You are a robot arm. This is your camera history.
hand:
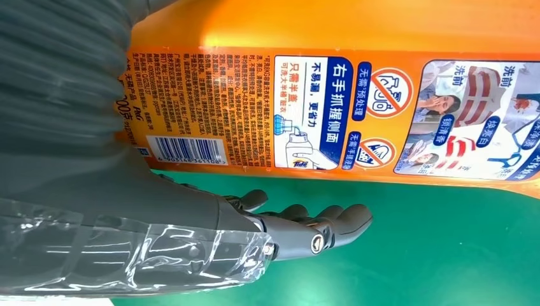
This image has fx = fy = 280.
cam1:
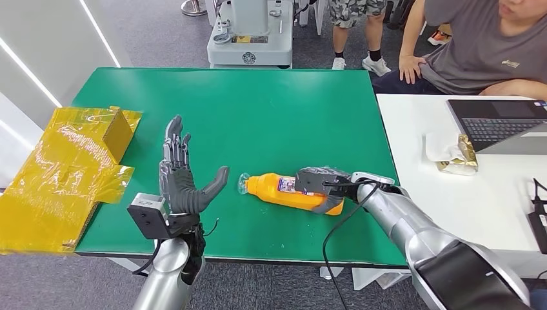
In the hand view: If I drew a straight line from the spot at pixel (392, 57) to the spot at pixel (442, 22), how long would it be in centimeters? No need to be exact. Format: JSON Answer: {"result_cm": 2}
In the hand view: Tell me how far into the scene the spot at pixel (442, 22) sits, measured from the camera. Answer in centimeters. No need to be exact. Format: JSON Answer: {"result_cm": 9}
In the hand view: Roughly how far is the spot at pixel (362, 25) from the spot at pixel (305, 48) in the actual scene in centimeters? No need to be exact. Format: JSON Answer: {"result_cm": 2}
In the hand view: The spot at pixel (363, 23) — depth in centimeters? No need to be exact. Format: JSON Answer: {"result_cm": 9}
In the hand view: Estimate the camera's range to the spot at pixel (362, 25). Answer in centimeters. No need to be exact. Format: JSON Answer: {"result_cm": 9}
